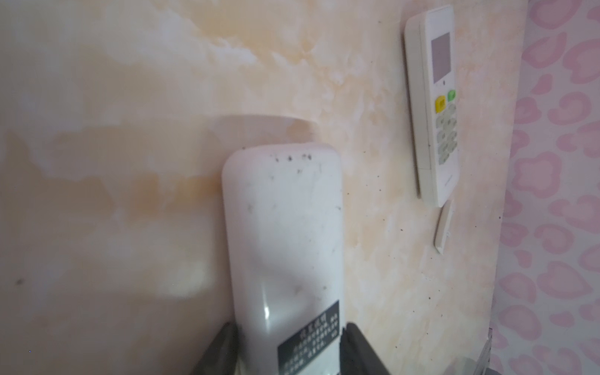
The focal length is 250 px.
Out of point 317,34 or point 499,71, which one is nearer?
point 317,34

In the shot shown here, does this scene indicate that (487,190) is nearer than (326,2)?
No

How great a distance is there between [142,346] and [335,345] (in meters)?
0.08

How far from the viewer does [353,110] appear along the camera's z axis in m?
0.14

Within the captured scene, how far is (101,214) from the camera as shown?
6.4 cm

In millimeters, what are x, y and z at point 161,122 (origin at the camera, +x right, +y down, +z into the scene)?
(-41, -18, 73)

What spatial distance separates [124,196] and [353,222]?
0.12m

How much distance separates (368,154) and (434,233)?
0.15 metres

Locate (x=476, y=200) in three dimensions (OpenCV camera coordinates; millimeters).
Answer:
(253, 17, 371)

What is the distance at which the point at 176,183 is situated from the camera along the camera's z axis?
3.03 inches

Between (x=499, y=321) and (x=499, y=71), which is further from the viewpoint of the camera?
(x=499, y=321)

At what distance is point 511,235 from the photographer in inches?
23.47

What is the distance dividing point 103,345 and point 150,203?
0.127ft

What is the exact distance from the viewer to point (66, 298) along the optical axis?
6.0 cm

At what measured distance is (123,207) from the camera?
0.221 ft

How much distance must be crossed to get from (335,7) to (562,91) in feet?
2.18

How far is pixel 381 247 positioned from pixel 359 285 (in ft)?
0.10

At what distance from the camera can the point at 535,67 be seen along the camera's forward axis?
22.04 inches

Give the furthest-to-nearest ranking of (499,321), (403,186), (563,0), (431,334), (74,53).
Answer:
(499,321)
(563,0)
(431,334)
(403,186)
(74,53)

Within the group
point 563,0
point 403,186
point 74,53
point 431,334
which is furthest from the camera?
point 563,0

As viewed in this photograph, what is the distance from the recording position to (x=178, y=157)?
0.08 m

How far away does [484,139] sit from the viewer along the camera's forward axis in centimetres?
36.8

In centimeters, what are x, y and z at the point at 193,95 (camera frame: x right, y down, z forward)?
(-3.4, -2.7, 7.9)
